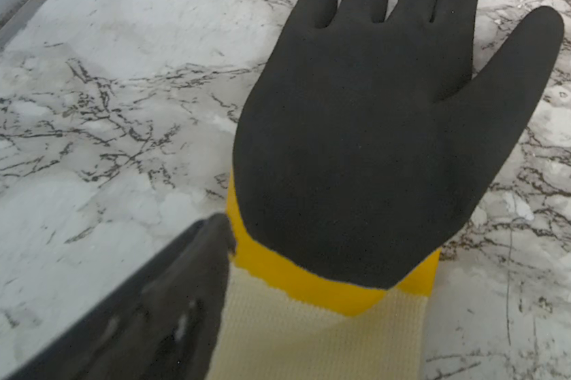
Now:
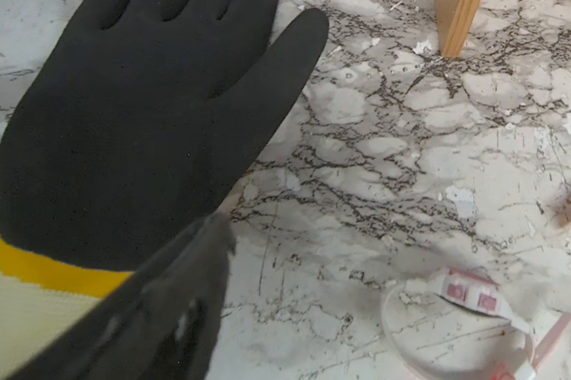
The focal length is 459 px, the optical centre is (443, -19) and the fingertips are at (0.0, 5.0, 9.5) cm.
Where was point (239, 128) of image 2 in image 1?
[484, 133]
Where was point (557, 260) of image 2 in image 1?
out of view
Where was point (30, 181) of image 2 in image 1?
[269, 173]
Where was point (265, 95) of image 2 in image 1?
[507, 97]
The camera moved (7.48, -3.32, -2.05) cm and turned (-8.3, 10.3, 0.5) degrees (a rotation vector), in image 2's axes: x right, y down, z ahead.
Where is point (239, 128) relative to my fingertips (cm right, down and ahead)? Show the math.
In image 1: (484, 133)
Lens distortion: small
With the camera's turn undone = (484, 133) rotated by (8.3, -10.3, -0.5) degrees = (402, 62)
Parallax in x = 402 - 239 = 163 px
Pixels from centre = 402 - 443 = -41 px
Depth = (focal length * move right - pixels from centre * move ahead) / parallax = (459 * 7.48 - (-41) * (-2.05)) / 163 = (3433.32 - 84.05) / 163 = 3349.27 / 163 = 20.5 cm
Right of the camera ≈ -9.2 cm
Down from the camera ≈ 6.2 cm
From the fingertips = (right, down, depth) - fingertips = (-9.2, 6.2, 20.5) - (0.0, 5.0, 9.5) = (-9.2, 1.2, 11.0) cm
Between the fingers? no
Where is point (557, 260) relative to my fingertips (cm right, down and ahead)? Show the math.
In image 1: out of view, so can't triangulate
Depth by eye ≈ 23.1 cm
Right of the camera ≈ 5.7 cm
Down from the camera ≈ 13.2 cm
From the fingertips = (right, down, depth) - fingertips = (5.7, 13.2, 23.1) - (0.0, 5.0, 9.5) = (5.7, 8.2, 13.6) cm
Between the fingers? no
